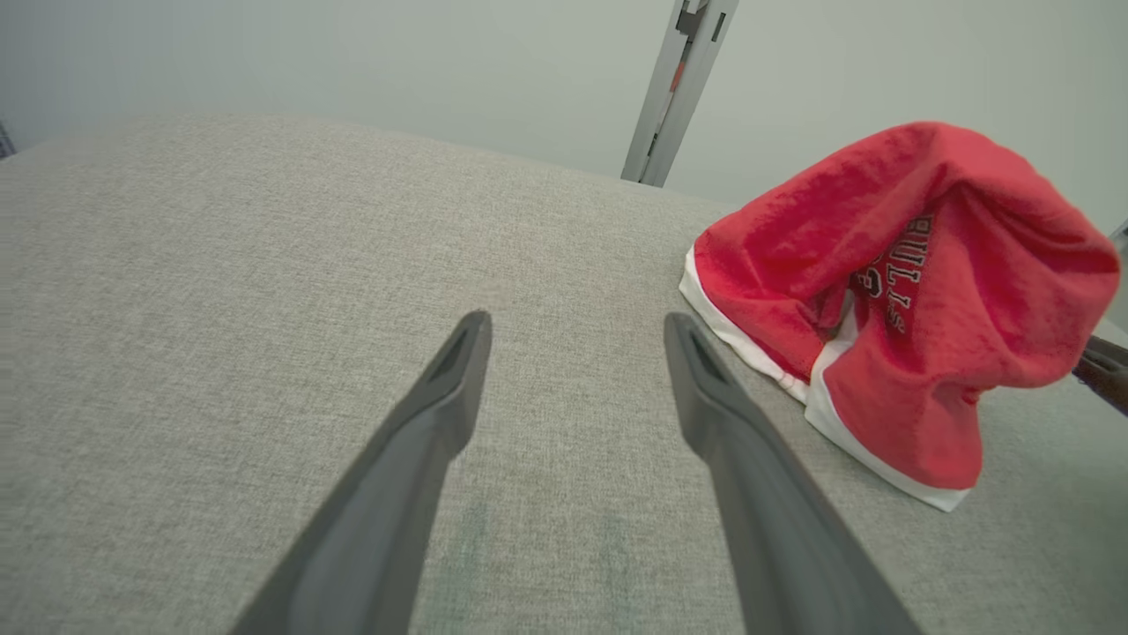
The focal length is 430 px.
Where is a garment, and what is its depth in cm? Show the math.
Location: (898, 290)
Edge pixels: (792, 178), (1023, 388)
Apparent span = √((1023 − 792)² + (388 − 178)²) = 312 px
Physical span ≈ 12.7 cm
Distance from the camera = focal length × physical span / apparent span = 430 × 12.7 / 312 = 17.5 cm
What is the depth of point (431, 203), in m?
0.28
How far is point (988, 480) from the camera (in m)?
0.21
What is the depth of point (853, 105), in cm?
64.9
